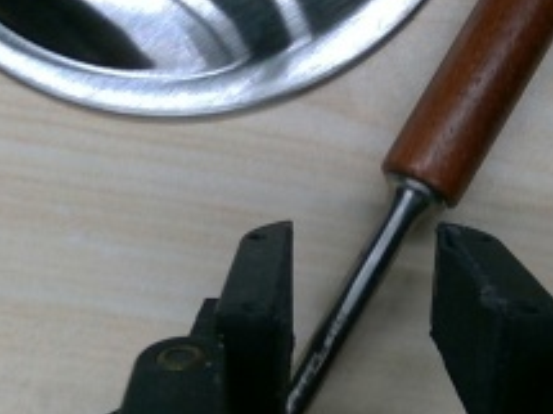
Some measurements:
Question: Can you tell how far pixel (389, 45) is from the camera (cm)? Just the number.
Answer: 13.3

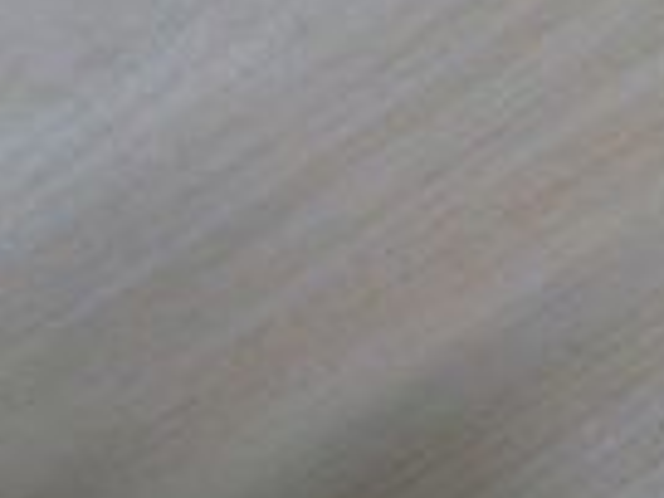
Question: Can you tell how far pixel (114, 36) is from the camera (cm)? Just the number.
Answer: 13.9

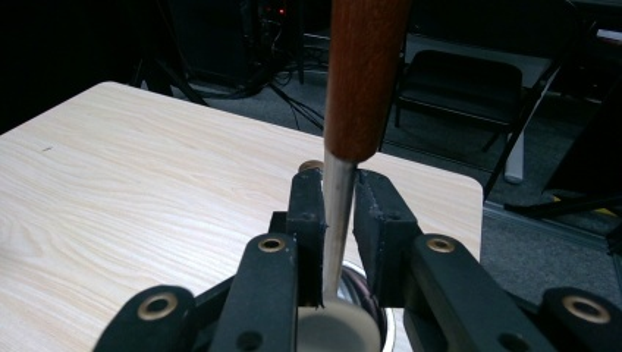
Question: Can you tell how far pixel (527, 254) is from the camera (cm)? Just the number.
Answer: 104.1

